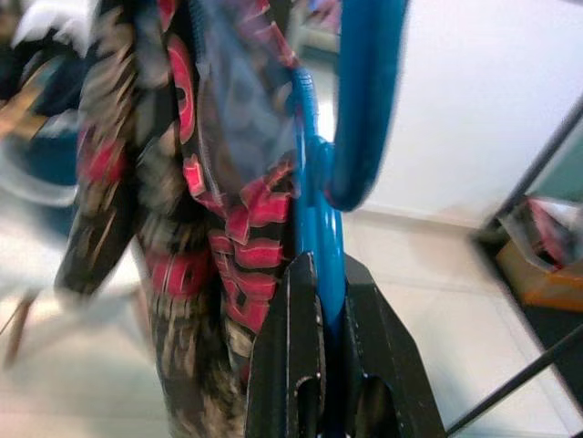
In this photo, of the spot at pixel x=331, y=174 and the spot at pixel x=59, y=422, the one closer to the camera is the spot at pixel x=331, y=174.
Along the camera's viewing axis, the spot at pixel x=356, y=296 is 7.8 cm out.
As far as I can tell, the spot at pixel x=338, y=267 is 8.2 cm from the camera.
